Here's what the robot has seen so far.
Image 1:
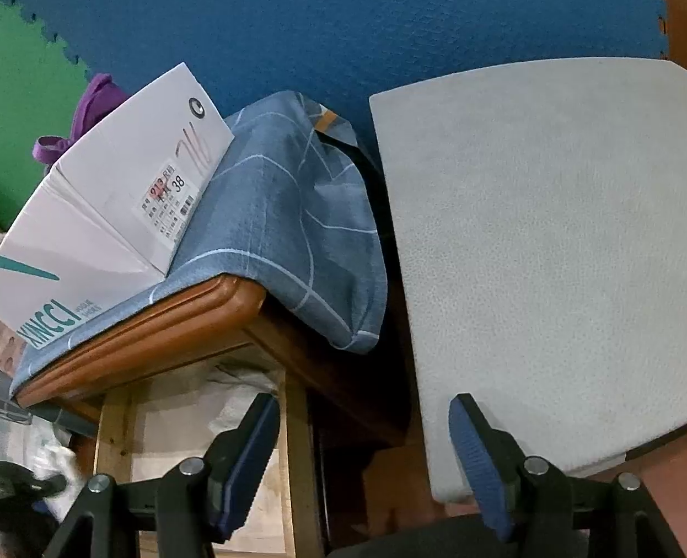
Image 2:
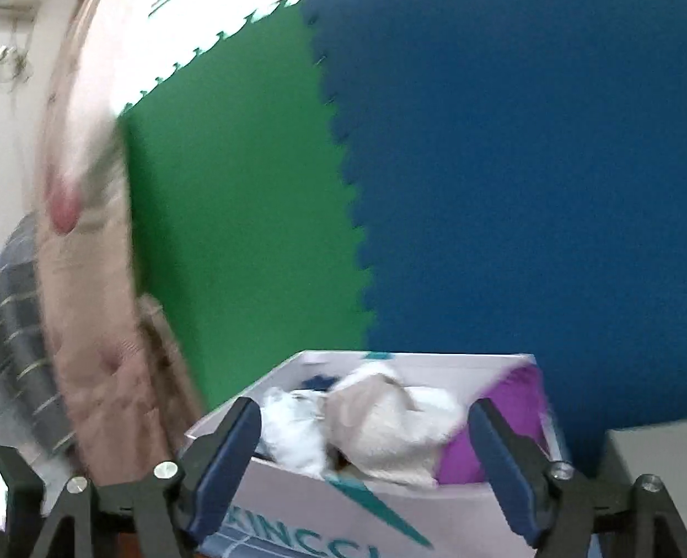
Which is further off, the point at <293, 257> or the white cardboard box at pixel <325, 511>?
the point at <293, 257>
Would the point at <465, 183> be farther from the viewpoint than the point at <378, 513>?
yes
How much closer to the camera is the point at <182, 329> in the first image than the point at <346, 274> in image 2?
40.4 cm
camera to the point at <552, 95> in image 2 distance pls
38.8 cm
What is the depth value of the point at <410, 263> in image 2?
54.7 cm
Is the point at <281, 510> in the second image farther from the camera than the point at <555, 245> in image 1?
yes
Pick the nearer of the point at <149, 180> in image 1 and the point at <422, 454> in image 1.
the point at <149, 180> in image 1
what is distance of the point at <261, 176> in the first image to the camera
26.0 cm
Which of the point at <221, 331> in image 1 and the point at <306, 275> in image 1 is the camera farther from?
the point at <306, 275> in image 1
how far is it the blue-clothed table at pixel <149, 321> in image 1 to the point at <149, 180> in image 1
10.4 cm
